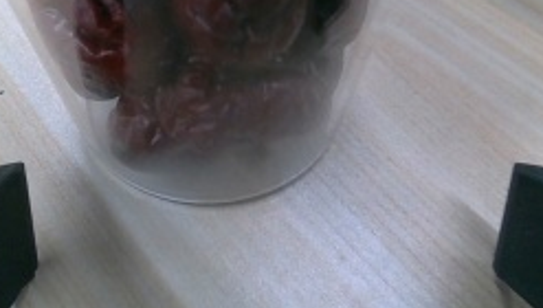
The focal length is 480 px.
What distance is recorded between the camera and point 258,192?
0.144m

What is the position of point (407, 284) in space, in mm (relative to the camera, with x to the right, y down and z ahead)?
(38, 37, 140)

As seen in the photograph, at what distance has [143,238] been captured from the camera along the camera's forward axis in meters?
0.139

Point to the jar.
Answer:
[214, 51]

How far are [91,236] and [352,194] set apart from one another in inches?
3.18

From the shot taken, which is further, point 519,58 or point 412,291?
point 519,58

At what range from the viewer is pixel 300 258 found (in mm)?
141

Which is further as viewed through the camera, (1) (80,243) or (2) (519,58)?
(2) (519,58)

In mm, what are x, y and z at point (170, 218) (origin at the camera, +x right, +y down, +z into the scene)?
(-31, 20, 143)

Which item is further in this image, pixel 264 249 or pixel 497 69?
pixel 497 69

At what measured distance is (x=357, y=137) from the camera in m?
0.162

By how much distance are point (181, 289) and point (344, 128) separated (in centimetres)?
7.4

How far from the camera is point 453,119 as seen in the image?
0.168 meters

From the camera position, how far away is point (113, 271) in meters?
0.134

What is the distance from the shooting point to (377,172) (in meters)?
0.156

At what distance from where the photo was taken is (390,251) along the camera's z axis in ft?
0.474

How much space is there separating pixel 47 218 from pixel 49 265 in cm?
1.5
